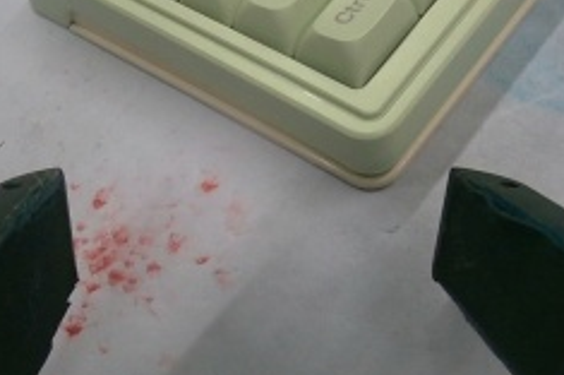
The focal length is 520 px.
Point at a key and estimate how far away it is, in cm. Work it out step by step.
Pixel: (368, 20)
Edges: (326, 6), (387, 56)
Apparent size = sqrt((387 - 326)^2 + (56 - 6)^2) = 79 px
Physical size: about 1.7 cm
Depth = focal length * physical size / apparent size = 520 * 1.7 / 79 = 11.2 cm
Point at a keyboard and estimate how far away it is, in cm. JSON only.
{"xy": [332, 42], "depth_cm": 10.9}
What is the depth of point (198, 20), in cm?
12.8
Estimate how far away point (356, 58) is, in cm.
10.8
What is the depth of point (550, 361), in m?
0.075
